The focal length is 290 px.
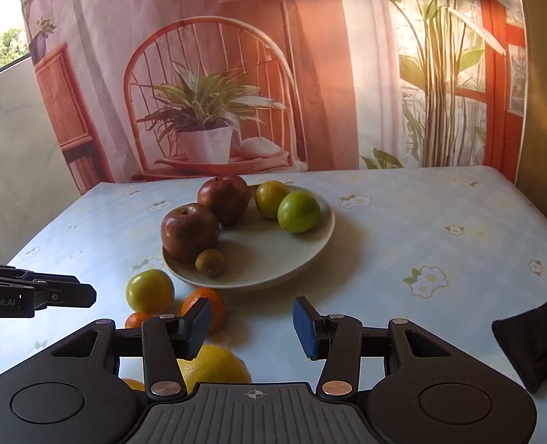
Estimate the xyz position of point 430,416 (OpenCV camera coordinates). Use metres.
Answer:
(0.033, 0.039, 0.044)

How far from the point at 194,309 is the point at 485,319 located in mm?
241

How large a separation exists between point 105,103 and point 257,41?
424 millimetres

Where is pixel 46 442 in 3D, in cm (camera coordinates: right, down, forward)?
(-4.0, 4.0, 2.9)

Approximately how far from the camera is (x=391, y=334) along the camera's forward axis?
8.1 centimetres

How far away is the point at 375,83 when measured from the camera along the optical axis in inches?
19.40

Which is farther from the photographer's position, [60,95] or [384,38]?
[60,95]

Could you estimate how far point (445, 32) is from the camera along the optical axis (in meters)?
0.387

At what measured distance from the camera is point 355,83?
50.2 cm

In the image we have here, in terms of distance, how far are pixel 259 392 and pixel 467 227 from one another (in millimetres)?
348

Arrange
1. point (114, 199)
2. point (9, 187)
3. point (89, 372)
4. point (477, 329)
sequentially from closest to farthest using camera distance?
point (89, 372) → point (477, 329) → point (114, 199) → point (9, 187)

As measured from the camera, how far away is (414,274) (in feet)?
0.852

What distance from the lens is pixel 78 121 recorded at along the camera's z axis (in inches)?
25.91

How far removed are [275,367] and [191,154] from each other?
1.845 feet

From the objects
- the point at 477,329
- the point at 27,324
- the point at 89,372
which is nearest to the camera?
the point at 89,372

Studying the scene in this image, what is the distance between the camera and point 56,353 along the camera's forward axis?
58mm

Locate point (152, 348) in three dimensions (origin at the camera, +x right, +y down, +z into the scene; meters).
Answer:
(-0.033, 0.035, 0.070)

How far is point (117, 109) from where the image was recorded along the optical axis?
62.3 cm

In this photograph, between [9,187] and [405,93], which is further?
[9,187]

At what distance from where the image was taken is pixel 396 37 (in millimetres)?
428

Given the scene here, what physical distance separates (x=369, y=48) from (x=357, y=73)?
0.057m

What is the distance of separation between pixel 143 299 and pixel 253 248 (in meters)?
0.135

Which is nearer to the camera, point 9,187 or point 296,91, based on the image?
point 296,91
